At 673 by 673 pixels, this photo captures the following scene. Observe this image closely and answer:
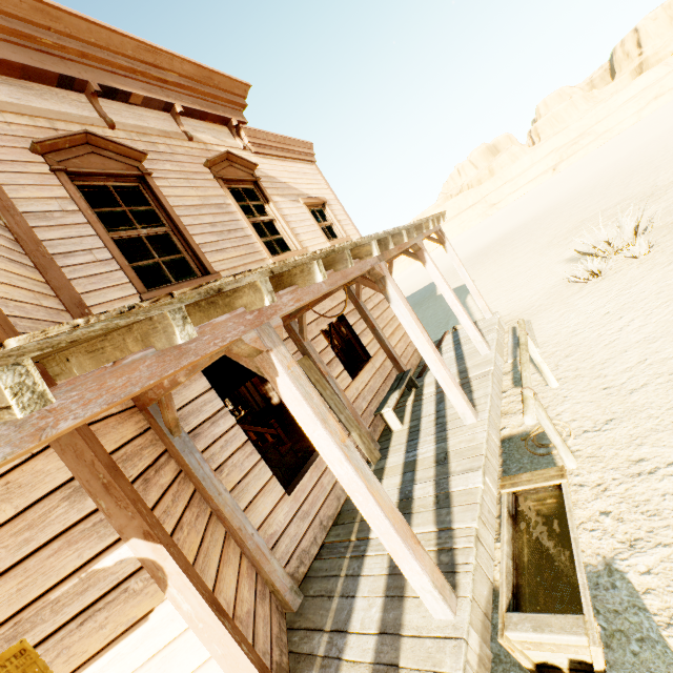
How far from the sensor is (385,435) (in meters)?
6.09

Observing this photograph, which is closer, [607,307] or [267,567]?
[267,567]

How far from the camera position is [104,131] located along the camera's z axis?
4.62 metres

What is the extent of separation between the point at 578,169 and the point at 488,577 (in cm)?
6316

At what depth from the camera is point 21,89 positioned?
157 inches

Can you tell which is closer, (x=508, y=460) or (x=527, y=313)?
(x=508, y=460)

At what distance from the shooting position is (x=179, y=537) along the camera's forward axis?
2.67 m

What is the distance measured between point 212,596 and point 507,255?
2044cm

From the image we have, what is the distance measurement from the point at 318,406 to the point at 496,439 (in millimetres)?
3407

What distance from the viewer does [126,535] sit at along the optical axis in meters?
2.32

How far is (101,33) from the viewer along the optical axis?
4668 millimetres

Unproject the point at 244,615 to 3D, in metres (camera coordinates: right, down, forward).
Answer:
(-0.77, 2.35, 2.83)

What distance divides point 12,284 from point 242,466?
2.78m

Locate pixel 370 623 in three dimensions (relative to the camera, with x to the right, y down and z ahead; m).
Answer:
(0.29, 2.47, 2.90)

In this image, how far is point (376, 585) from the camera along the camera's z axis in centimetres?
322

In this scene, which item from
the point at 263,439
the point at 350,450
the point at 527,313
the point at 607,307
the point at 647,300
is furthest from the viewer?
the point at 263,439

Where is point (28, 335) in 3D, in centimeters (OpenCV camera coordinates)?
(-103, 0, 113)

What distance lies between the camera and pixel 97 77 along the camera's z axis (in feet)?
15.3

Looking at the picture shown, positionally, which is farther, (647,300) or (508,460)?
(647,300)

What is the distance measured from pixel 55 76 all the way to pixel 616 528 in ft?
25.6

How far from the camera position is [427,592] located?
2.54 m

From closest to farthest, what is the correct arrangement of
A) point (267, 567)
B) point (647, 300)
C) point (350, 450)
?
point (350, 450)
point (267, 567)
point (647, 300)

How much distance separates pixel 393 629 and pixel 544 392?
3.98 meters
